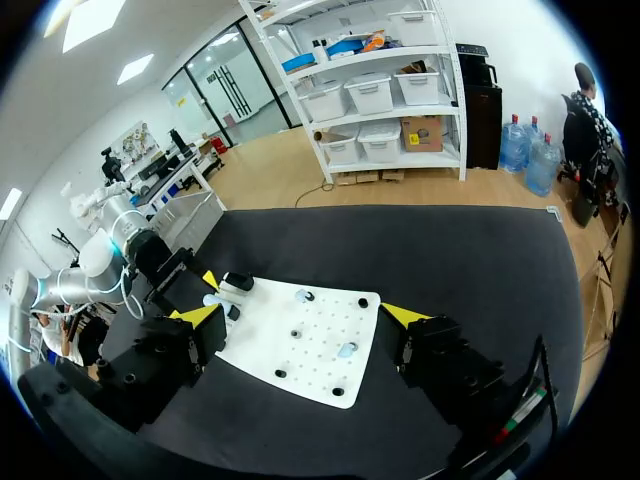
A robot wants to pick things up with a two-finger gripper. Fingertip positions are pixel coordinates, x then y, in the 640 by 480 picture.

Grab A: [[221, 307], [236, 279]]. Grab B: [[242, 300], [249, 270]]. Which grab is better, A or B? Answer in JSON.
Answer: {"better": "B", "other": "blocked"}

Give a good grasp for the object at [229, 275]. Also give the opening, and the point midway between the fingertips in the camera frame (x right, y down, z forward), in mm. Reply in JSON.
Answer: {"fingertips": [[242, 269], [245, 301]], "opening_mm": 73, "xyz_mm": [-113, 91, 357]}

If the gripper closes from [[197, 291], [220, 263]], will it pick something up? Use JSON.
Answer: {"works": true}

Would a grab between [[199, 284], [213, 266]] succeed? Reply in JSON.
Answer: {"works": true}

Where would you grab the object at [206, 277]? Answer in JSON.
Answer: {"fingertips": [[200, 286], [215, 267]]}

